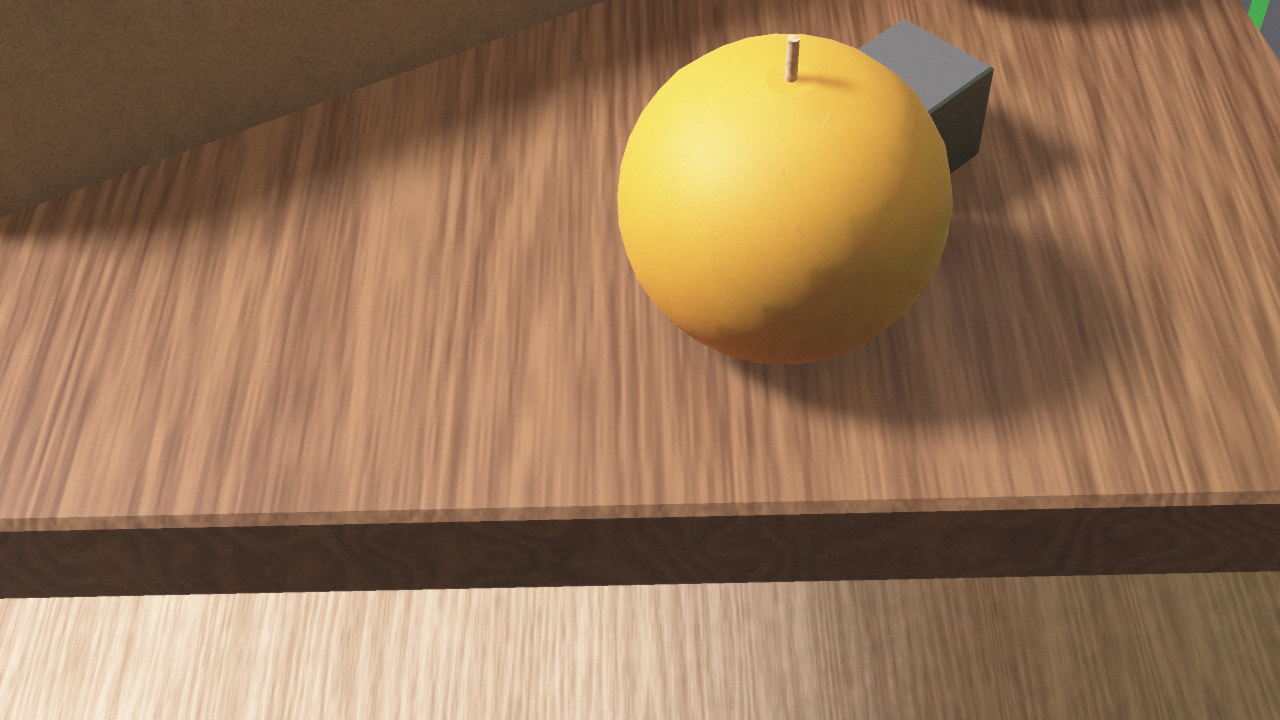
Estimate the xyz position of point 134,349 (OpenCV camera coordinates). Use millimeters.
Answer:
(-119, -2, 368)

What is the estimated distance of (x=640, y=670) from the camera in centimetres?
114.0

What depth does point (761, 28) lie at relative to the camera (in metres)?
0.444

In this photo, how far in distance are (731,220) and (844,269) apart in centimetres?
2.5

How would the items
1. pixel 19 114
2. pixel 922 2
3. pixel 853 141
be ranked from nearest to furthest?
pixel 853 141 → pixel 19 114 → pixel 922 2

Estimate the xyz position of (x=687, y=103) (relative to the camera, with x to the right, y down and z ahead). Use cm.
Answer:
(1.0, -5.3, 32.6)

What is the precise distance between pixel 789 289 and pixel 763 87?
0.137 ft

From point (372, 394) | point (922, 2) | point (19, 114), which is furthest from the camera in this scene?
point (922, 2)

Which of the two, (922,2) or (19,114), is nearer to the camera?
(19,114)

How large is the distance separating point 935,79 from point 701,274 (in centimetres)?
9.8

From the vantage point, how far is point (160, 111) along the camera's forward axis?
40.2 cm

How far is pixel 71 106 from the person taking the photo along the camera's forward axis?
388 mm

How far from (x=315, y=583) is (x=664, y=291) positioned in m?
0.103

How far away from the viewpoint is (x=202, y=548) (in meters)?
0.342

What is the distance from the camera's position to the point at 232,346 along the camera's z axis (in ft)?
1.207

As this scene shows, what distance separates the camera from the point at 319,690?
113.5 centimetres

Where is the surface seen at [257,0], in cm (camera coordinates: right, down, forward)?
(-9.6, -9.1, 39.5)

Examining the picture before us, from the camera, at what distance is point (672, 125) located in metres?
0.325

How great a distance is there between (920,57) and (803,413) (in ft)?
0.328

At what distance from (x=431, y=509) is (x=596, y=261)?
0.081m

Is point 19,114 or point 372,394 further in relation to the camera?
point 19,114

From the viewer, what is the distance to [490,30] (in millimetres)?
440
